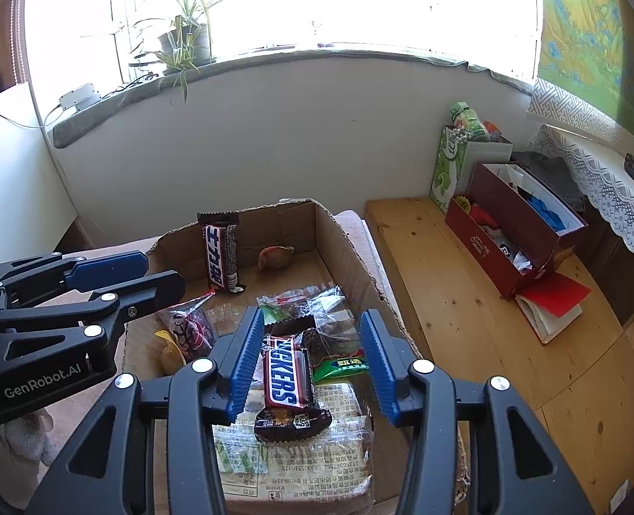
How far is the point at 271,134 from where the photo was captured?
0.61m

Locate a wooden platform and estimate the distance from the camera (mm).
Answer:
[461,320], 486 mm

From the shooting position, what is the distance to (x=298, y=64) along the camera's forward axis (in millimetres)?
493

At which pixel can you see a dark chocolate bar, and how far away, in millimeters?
[221,259], 223 millimeters

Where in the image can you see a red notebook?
(553, 303)

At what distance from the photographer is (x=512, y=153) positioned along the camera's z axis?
2.056ft

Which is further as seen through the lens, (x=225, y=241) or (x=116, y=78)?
(x=116, y=78)

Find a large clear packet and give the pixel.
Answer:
(295, 460)

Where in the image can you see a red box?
(517,237)

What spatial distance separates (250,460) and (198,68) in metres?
0.68

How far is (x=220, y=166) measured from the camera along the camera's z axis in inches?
25.10

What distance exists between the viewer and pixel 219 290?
236mm

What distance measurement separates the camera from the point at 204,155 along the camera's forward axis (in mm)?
609

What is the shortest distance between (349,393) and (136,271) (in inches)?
5.98

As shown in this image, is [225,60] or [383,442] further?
[225,60]

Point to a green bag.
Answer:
[472,125]

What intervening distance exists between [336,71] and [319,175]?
286mm

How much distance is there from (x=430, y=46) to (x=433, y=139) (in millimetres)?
923

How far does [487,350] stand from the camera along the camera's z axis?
1.411 ft

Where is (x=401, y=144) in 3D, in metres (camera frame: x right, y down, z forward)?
(0.232, -0.307, 0.667)

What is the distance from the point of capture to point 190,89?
19.05 inches

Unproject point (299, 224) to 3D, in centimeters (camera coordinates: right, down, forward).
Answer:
(-1.7, -3.1, 25.9)

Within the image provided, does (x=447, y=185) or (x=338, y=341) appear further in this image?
(x=447, y=185)
